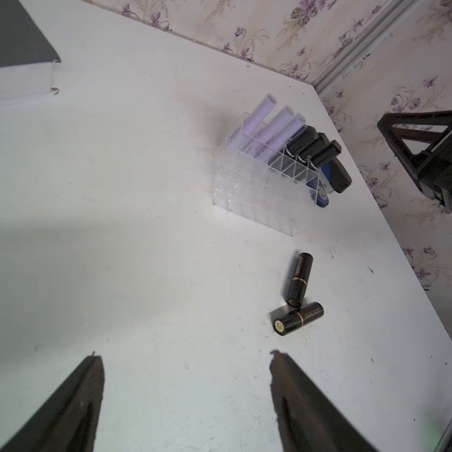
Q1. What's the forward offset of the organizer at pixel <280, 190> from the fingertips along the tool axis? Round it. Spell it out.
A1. Thirty-four centimetres.

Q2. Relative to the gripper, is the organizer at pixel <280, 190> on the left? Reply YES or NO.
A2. NO.

